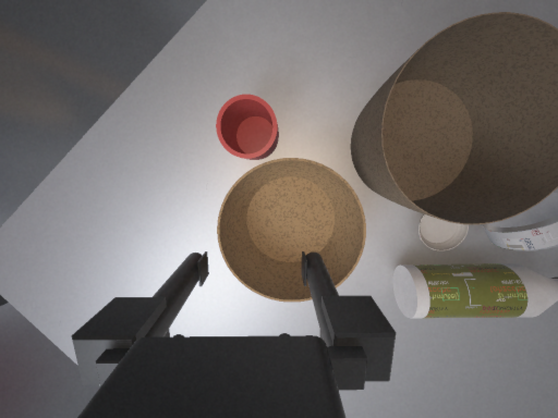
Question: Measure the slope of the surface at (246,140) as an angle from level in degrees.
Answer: 0

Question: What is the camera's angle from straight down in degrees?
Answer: 10

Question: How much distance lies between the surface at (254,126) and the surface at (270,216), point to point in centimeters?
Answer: 12.8

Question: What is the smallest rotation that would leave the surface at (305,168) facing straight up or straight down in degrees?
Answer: 76

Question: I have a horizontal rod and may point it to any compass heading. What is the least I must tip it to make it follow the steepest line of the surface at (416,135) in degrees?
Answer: 0

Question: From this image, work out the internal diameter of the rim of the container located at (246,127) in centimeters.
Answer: 5.8

